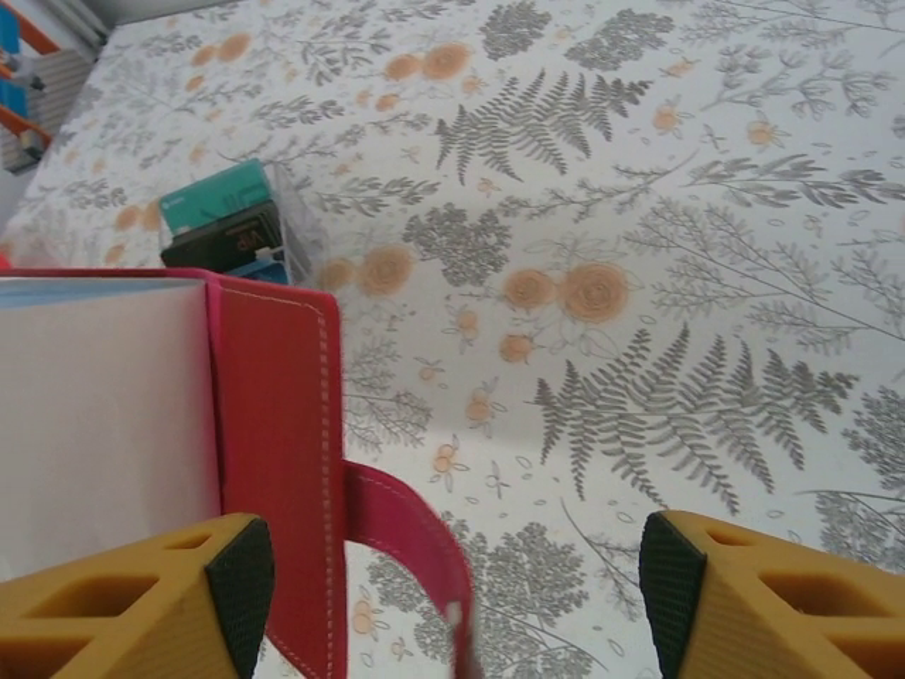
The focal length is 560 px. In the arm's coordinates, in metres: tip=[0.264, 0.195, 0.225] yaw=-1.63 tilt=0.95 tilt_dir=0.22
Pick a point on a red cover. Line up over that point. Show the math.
Red cover: pixel (276, 425)
Spot straight below the gripper: (610, 578)
Offset right in the image: about -0.057 m
Offset up in the image: about 0.032 m
Image right, in the arm's axes = (cos(yaw), sin(yaw)) = (cos(-1.63), sin(-1.63)) = (-0.059, -0.998)
Image up, in the arm's axes = (-sin(yaw), cos(yaw)) = (0.998, -0.059)
Move = offset right * image right + offset up * image up = -0.057 * (-0.059, -0.998) + 0.032 * (0.998, -0.059) = (0.035, 0.055) m
Target = tip + move = (0.264, 0.195) + (0.035, 0.055) = (0.299, 0.250) m
Distance to move = sqrt(0.035^2 + 0.055^2) = 0.065 m
Lined up already (within 0.02 m)? 0.065 >= 0.02, so no
